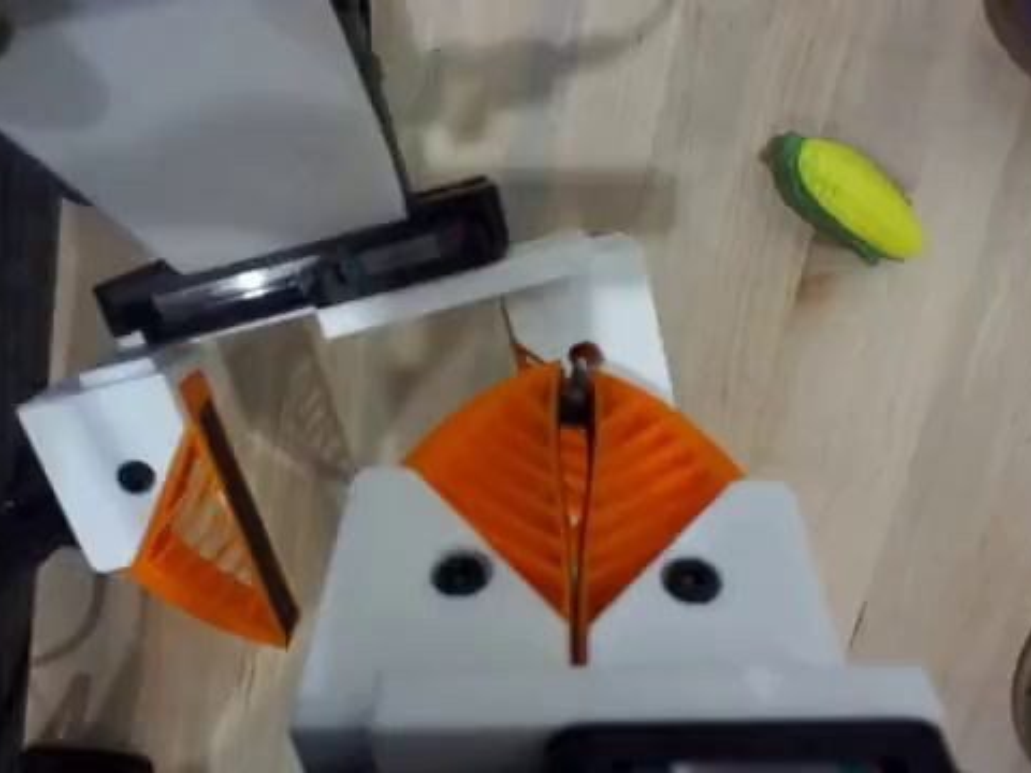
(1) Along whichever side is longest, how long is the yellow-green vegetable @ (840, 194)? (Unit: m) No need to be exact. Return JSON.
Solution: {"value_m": 0.09}
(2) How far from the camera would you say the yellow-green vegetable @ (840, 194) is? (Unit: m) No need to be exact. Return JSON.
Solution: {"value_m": 0.37}
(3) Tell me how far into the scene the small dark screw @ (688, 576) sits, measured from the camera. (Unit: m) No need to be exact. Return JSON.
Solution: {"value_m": 0.12}
